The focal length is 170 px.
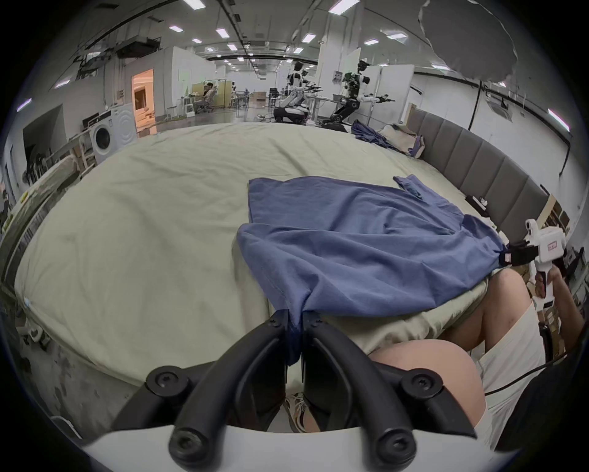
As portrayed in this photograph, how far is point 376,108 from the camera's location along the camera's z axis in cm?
255.9

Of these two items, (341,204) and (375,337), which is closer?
(375,337)

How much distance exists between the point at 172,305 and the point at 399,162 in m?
0.938

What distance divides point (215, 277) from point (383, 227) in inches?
10.39

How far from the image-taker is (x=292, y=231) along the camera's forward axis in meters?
0.212

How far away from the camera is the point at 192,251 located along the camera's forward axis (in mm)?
198

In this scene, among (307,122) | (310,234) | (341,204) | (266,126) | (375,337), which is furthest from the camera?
(307,122)

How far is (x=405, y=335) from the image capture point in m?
0.144

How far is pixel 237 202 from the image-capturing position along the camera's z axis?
28.4 cm

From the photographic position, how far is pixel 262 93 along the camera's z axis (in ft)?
16.505

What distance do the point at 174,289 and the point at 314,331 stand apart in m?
0.164

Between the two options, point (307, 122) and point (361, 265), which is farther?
point (307, 122)

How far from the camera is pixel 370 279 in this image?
167 millimetres

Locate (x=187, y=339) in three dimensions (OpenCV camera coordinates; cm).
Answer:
(-10.0, 9.6, 12.5)

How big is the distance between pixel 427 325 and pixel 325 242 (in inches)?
6.45

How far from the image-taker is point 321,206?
29.6cm

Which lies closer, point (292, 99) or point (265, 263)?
point (265, 263)

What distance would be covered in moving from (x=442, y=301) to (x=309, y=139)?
0.725 m

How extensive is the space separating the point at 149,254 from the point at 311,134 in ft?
2.794

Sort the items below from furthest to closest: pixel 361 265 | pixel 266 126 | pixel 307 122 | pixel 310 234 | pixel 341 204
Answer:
pixel 307 122
pixel 266 126
pixel 341 204
pixel 310 234
pixel 361 265

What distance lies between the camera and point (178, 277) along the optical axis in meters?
0.169

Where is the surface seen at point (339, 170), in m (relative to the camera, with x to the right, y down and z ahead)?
(0.125, -0.184, 0.452)

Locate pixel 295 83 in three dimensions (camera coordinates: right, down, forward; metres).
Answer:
(0.028, -3.429, 2.906)
